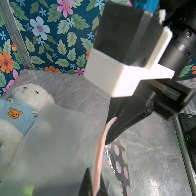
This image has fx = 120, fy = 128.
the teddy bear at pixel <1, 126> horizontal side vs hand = left
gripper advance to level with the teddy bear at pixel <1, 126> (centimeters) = 23
